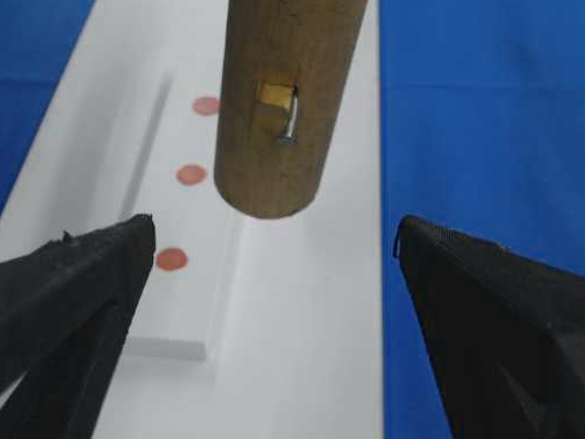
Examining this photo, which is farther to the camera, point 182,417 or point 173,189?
point 173,189

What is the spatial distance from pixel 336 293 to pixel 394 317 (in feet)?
0.109

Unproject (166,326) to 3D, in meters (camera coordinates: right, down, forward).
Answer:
(-0.063, 0.053, 0.364)

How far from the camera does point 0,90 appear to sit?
514 millimetres

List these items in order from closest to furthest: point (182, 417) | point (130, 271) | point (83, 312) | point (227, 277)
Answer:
point (83, 312), point (130, 271), point (182, 417), point (227, 277)

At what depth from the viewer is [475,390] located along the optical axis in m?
0.131

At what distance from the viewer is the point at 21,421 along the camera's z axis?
12.6 cm

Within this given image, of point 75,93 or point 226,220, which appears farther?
point 75,93

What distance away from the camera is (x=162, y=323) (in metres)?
0.365

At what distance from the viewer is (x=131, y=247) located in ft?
0.489

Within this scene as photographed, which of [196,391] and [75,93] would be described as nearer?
[196,391]

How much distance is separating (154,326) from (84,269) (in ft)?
0.810

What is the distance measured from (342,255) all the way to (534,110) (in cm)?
18.4

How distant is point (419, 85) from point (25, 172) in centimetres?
27.2

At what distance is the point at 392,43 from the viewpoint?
54.7cm

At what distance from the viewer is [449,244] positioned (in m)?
0.136

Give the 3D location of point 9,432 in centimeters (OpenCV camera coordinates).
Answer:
(-4.8, 3.6, 12.3)

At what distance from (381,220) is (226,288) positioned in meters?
0.103

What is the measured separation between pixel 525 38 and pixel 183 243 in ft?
1.035

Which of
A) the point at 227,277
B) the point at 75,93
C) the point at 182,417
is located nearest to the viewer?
the point at 182,417

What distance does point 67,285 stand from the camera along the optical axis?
0.116 metres

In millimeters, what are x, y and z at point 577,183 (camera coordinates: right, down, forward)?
(175, -22, 456)

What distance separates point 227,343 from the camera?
380mm
